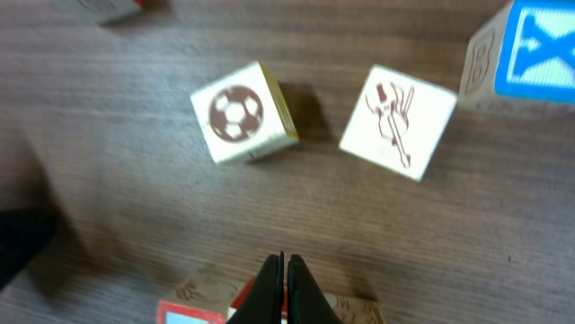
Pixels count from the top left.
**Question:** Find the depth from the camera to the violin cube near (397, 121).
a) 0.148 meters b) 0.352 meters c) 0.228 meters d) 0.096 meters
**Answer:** d

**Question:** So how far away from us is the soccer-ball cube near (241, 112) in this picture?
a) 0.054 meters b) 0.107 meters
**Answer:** b

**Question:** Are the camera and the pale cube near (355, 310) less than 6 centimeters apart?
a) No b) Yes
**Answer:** a

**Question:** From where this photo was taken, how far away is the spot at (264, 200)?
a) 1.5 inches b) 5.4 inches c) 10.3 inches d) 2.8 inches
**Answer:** b

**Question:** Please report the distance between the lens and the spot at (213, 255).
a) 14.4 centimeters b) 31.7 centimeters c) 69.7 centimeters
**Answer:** a

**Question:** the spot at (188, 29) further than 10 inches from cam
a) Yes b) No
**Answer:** b

